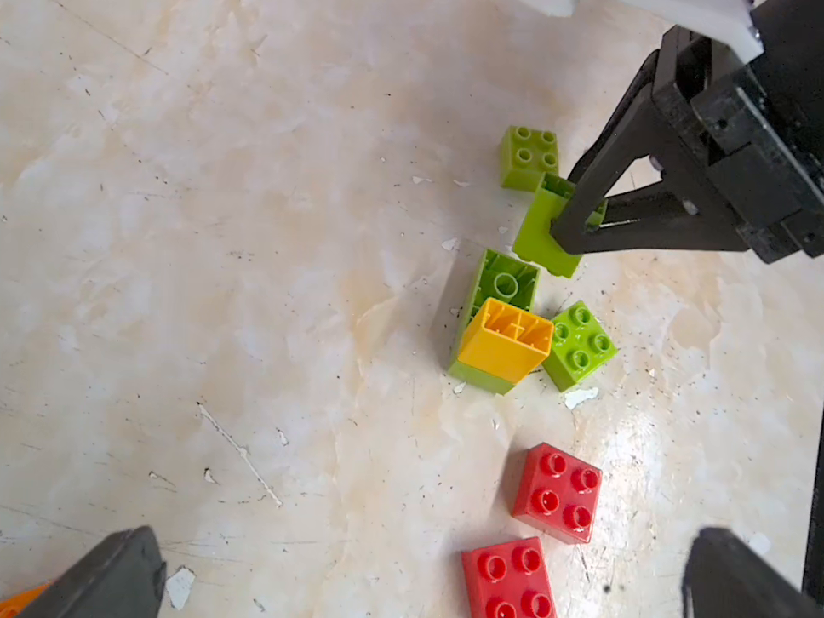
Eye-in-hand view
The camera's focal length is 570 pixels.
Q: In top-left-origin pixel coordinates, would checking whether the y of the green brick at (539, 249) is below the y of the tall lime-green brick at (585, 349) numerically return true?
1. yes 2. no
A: 1
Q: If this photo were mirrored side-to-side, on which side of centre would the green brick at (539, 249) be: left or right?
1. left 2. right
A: 1
